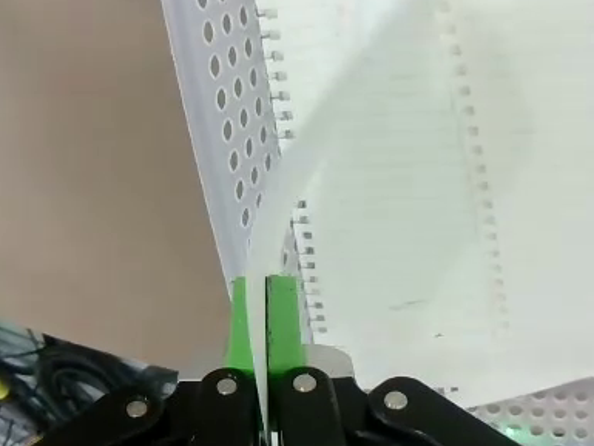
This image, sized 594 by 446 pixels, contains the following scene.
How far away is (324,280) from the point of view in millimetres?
265

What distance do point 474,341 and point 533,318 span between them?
0.032 m

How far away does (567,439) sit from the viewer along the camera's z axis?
251mm

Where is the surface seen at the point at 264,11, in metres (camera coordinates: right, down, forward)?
(-0.013, -0.079, 0.201)

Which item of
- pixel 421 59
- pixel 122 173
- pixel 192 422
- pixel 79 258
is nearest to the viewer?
pixel 192 422

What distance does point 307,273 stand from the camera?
266 millimetres

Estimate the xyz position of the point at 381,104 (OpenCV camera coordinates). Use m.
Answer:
(0.032, -0.045, 0.209)

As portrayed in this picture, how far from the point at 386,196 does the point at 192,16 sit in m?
0.110

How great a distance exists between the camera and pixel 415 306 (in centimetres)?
25.9

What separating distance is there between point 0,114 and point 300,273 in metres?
0.217

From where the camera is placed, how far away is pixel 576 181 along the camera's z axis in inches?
7.84

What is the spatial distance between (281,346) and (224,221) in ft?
0.299

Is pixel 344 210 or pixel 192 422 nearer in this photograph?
pixel 192 422

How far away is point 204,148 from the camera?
18.7 centimetres

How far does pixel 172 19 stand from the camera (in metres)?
0.164

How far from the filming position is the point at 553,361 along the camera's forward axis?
256mm

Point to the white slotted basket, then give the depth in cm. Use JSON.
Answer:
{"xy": [184, 3], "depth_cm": 16.3}

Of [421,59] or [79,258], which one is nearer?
[421,59]
